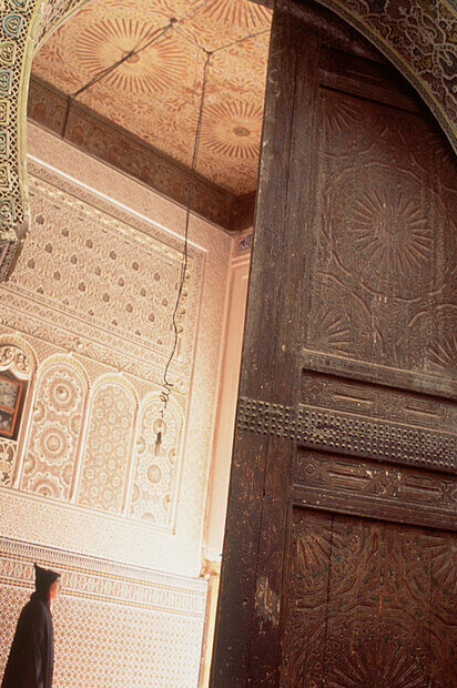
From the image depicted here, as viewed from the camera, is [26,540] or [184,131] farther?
[184,131]

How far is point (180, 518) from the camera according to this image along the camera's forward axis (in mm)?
6897

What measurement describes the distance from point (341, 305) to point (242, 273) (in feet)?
14.9

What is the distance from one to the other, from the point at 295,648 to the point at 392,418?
0.84 metres

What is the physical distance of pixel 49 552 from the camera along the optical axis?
6.02 m

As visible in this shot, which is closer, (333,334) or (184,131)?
(333,334)

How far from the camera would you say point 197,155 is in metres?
7.37

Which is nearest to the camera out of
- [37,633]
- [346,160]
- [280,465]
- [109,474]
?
[280,465]

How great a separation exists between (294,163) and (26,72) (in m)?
1.11

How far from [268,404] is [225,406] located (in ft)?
14.7

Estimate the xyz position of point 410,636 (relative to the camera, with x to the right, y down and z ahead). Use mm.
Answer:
(575, 923, 2882)

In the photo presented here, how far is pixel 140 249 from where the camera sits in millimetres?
7040

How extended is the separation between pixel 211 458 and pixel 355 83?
4236 mm

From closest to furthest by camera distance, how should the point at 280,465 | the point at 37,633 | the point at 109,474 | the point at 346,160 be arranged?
1. the point at 280,465
2. the point at 346,160
3. the point at 37,633
4. the point at 109,474

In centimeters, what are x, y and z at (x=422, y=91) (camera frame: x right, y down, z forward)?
(74, -97, 351)

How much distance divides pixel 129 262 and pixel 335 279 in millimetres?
3944

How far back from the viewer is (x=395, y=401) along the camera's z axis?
3.12 metres

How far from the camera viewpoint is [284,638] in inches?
106

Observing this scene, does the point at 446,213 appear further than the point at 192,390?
No

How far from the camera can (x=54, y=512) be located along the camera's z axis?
6.13 meters

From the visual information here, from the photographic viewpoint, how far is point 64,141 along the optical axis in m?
6.69

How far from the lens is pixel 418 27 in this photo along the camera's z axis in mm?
3395

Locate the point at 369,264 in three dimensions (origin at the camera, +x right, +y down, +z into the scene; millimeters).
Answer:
(504, -284, 3258)
